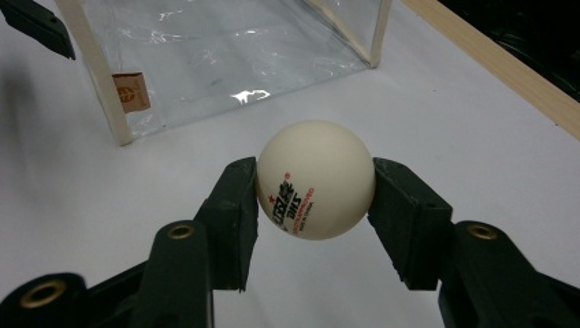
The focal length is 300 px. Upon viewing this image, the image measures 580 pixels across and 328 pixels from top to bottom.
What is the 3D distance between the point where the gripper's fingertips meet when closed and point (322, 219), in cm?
4.0

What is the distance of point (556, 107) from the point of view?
33.6cm

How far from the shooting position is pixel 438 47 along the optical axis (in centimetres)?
34.2

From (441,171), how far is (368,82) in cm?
11.0

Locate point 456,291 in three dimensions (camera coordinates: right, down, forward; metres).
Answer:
(0.037, 0.028, 0.065)

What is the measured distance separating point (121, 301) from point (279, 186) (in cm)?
4.2

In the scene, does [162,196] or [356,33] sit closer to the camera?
[162,196]

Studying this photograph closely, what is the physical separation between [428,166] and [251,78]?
17.4 cm

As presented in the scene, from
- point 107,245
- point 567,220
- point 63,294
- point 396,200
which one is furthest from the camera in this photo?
point 567,220

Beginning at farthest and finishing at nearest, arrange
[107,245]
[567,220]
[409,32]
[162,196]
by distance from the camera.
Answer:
[409,32]
[567,220]
[162,196]
[107,245]

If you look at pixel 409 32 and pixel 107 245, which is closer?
pixel 107 245

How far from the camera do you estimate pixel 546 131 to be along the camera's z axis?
0.281 metres

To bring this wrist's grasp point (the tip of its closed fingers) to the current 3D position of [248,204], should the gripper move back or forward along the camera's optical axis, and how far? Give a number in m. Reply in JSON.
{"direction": "back", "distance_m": 0.035}

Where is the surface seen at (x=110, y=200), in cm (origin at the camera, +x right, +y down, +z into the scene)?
(-11.9, 2.4, 19.7)

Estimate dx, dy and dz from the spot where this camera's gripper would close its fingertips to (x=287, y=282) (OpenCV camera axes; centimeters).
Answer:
(-1.0, 6.6, 6.8)

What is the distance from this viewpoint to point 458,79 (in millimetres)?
312

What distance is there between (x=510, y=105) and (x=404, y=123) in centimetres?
12.5

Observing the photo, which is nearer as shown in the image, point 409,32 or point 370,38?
point 370,38

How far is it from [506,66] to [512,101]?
104mm

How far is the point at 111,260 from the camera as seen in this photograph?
176 mm

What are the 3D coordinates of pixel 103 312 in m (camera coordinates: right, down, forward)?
(-0.038, 0.031, 0.061)

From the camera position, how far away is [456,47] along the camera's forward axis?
34.6 cm

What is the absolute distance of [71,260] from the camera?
17.4 cm

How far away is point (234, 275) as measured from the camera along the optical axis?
7.2cm

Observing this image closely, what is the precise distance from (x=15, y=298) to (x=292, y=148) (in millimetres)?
60

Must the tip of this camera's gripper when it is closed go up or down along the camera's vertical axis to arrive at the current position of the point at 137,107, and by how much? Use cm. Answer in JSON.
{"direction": "up", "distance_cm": 4.6}

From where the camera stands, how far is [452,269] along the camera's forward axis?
0.067m
